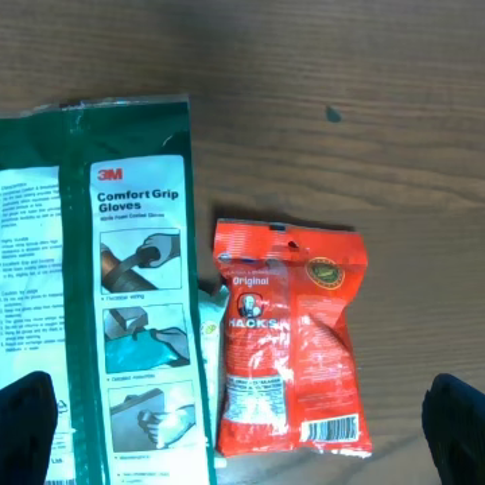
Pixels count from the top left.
If the red snack packet near 293,268 rolls and bumps the green packet near 89,160, does the green packet near 89,160 get pushed right or left as the camera sees it?
left
Counting the green packet near 89,160 and the red snack packet near 293,268, how many lie further left in the image than the red snack packet near 293,268: none or one?
one
